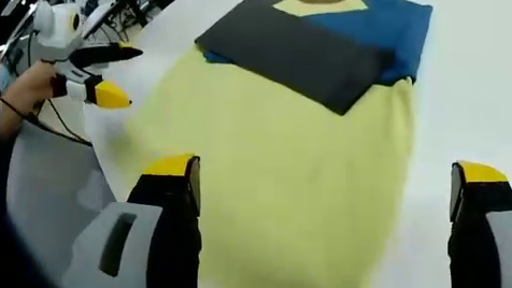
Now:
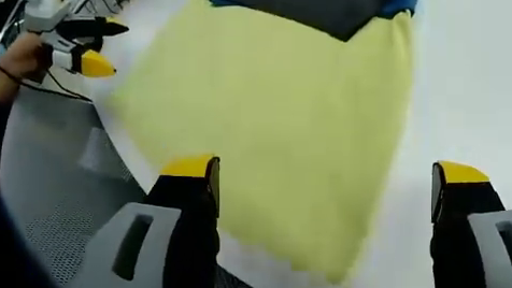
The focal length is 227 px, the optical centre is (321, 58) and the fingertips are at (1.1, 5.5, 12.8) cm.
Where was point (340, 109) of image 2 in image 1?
[337, 192]
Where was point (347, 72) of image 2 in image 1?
[344, 152]
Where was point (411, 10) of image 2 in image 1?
[412, 77]
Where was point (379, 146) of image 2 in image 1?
[374, 230]
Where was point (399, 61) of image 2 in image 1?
[399, 136]
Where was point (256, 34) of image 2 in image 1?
[250, 102]
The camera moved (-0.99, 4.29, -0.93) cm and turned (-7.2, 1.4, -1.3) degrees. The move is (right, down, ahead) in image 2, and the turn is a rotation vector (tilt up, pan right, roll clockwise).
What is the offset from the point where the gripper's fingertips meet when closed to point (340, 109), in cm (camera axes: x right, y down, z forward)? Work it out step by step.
In image 1: (337, 192)
Lens distortion: too large to triangulate
Estimated depth ≈ 17.1 cm
Right of the camera = (x - centre x) · depth / focal length = (340 - 321) · 17.1 / 227 = 1.4 cm
Down from the camera = (y - centre y) · depth / focal length = (109 - 58) · 17.1 / 227 = 3.8 cm
Offset = (right, down, depth) - fingertips = (1.4, 3.8, 17.1) - (1.1, 5.5, 12.8) = (0.3, -1.7, 4.3) cm
Between the fingers? no
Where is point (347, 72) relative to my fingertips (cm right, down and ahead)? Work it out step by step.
In image 1: (344, 152)
Lens distortion: too large to triangulate
Estimated depth ≈ 19.2 cm
Right of the camera = (x - centre x) · depth / focal length = (347 - 321) · 19.2 / 227 = 2.2 cm
Down from the camera = (y - centre y) · depth / focal length = (72 - 58) · 19.2 / 227 = 1.2 cm
Offset = (right, down, depth) - fingertips = (2.2, 1.2, 19.2) - (1.1, 5.5, 12.8) = (1.1, -4.3, 6.4) cm
Between the fingers? no
